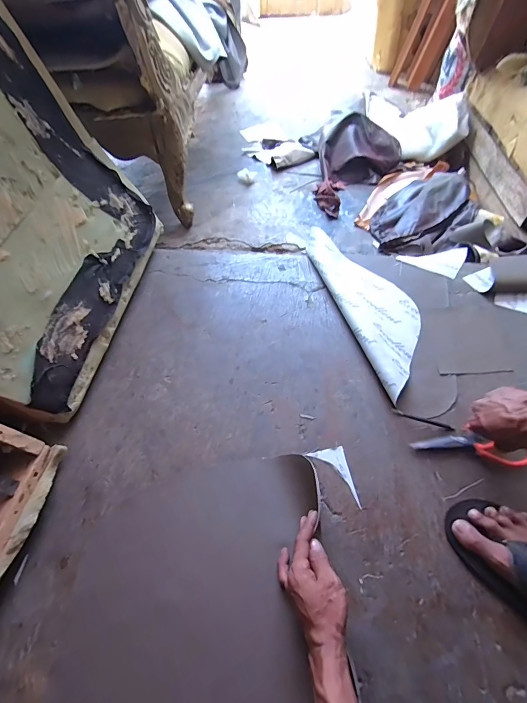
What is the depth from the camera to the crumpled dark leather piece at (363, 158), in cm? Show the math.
Edge pixels: (316, 200), (393, 136)
True size across the line of sight ≈ 35.7 cm
Size in pixels = √((393 − 316)² + (200 − 136)²) = 100 px
Focal length ≈ 360 px
Depth = focal length × true size ÷ size in pixels = 360 × 35.7 ÷ 100 = 128.5 cm
